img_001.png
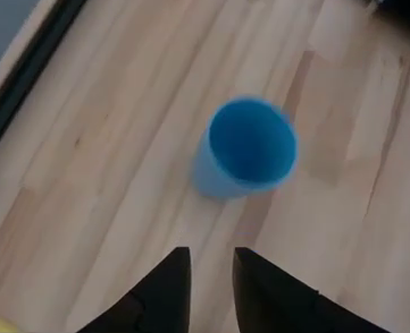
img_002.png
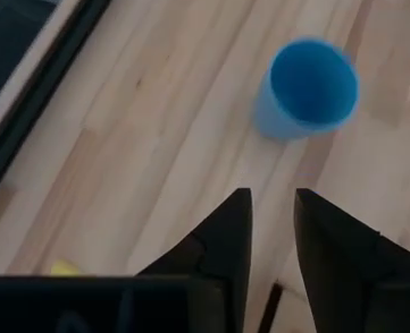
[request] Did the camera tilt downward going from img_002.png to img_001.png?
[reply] no
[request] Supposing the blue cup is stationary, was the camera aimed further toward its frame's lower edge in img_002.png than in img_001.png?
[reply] yes
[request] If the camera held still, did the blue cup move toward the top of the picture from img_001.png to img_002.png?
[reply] yes
